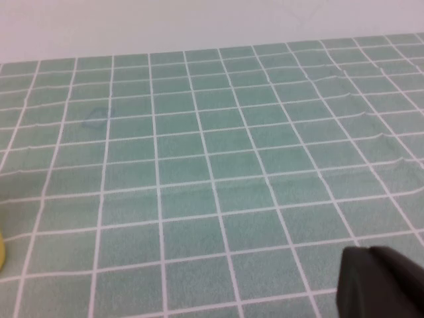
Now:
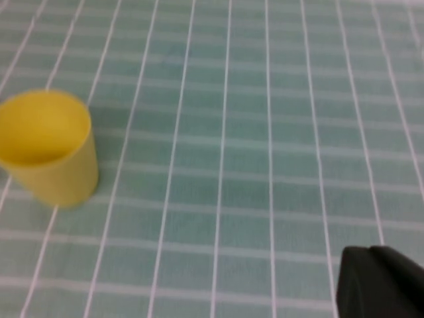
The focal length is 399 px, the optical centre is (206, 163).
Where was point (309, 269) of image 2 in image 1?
[286, 310]
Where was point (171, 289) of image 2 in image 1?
out of view
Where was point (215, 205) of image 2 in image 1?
[158, 258]
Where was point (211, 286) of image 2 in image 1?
out of view
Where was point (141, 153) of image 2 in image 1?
[61, 217]
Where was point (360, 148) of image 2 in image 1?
[310, 167]
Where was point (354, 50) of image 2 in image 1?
[282, 83]
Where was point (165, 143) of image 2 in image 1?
[90, 201]
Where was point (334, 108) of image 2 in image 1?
[274, 136]
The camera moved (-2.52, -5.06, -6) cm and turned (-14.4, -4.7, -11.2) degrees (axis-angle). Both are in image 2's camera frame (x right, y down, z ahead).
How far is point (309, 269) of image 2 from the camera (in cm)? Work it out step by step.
In image 1: (286, 310)
Lens distortion: small
Without the rotation = (286, 310) rotated by (14.4, 4.7, 11.2) degrees = (295, 221)
Disparity in y = 221 - 269 = -48 px
Pixels from centre = 221 - 163 = 58 px
Depth = (focal length * move down - pixels from centre * move ahead) / disparity = (399 * (-5.06) - 58 * (-6)) / (-48) = (-2018.94 - (-348)) / (-48) = -1670.94 / (-48) = 34.8 cm
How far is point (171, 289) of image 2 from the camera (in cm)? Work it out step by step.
In image 1: out of view, so can't triangulate
Estimated depth: about 32.3 cm
